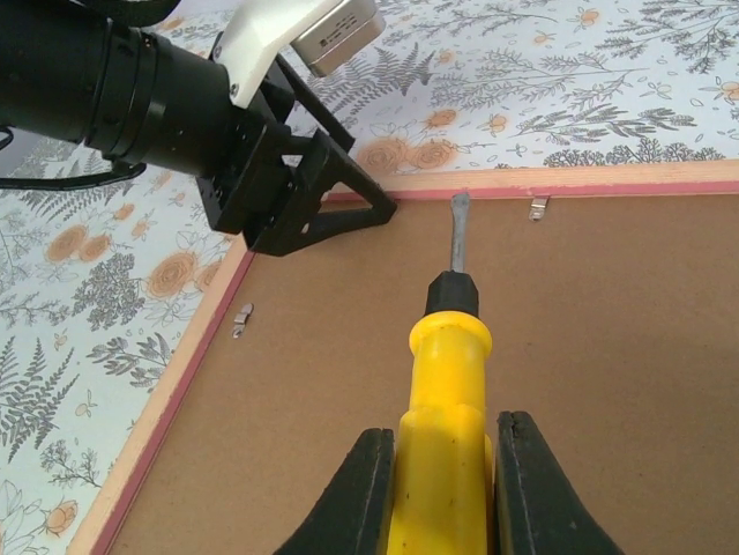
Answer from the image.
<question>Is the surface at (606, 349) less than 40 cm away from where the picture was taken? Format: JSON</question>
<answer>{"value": true}</answer>
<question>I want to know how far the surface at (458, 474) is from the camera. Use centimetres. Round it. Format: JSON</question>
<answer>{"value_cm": 8}</answer>
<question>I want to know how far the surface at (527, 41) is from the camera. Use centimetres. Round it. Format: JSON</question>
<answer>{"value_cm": 38}</answer>
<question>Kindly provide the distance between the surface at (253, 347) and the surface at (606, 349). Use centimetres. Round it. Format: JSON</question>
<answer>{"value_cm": 19}</answer>
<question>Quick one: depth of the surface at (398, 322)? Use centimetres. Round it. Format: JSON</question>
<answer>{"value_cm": 26}</answer>
